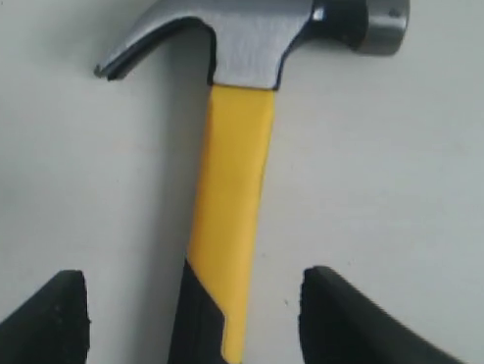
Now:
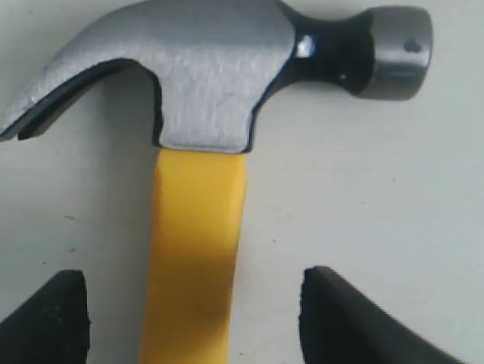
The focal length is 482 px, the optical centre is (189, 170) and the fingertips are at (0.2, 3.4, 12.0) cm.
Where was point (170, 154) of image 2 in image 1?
[220, 89]
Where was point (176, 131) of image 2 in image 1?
[225, 72]
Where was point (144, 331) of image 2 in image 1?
[193, 220]
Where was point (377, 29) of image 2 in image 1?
[370, 1]
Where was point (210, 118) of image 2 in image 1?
[250, 63]
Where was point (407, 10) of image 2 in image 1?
out of view
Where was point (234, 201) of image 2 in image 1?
[264, 128]
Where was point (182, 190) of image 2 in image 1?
[227, 117]
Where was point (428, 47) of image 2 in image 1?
[406, 14]
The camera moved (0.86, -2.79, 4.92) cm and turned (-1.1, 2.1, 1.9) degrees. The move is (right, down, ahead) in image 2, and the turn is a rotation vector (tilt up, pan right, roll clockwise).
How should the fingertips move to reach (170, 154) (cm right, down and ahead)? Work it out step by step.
In image 1: (220, 89)
Lens distortion: small
With the camera's turn undone = (220, 89) rotated by (1.1, -2.1, -1.9) degrees = (200, 79)
Shift in y = 79 - 154 = -75 px
Pixels from centre = 79 - 170 = -91 px
Depth = (focal length * move down - pixels from centre * move ahead) / shift = (482 * (-2.79) - (-91) * 4.92) / (-75) = (-1344.78 - (-447.72)) / (-75) = -897.06 / (-75) = 12.0 cm
Right of the camera = (x - centre x) * depth / focal length = (170 - 189) * 12.0 / 482 = -0.5 cm
Down from the camera = (y - centre y) * depth / focal length = (154 - 170) * 12.0 / 482 = -0.4 cm
From the fingertips = (right, down, depth) - fingertips = (-0.5, -0.4, 12.0) - (0.2, 3.4, 12.0) = (-0.7, -3.8, 0.0) cm
Would closing now pinch that exact spot? no
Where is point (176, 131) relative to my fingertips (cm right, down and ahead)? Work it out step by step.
In image 1: (225, 72)
Lens distortion: small
With the camera's turn undone = (225, 72) rotated by (1.1, -2.1, -1.9) degrees = (204, 62)
Shift in y = 62 - 131 = -69 px
Pixels from centre = 62 - 170 = -108 px
Depth = (focal length * move down - pixels from centre * move ahead) / shift = (482 * (-2.79) - (-108) * 4.92) / (-69) = (-1344.78 - (-531.36)) / (-69) = -813.42 / (-69) = 11.8 cm
Right of the camera = (x - centre x) * depth / focal length = (176 - 189) * 11.8 / 482 = -0.3 cm
Down from the camera = (y - centre y) * depth / focal length = (131 - 170) * 11.8 / 482 = -1.0 cm
From the fingertips = (right, down, depth) - fingertips = (-0.3, -1.0, 11.8) - (0.2, 3.4, 12.0) = (-0.5, -4.4, -0.2) cm
Would closing now pinch that exact spot? no
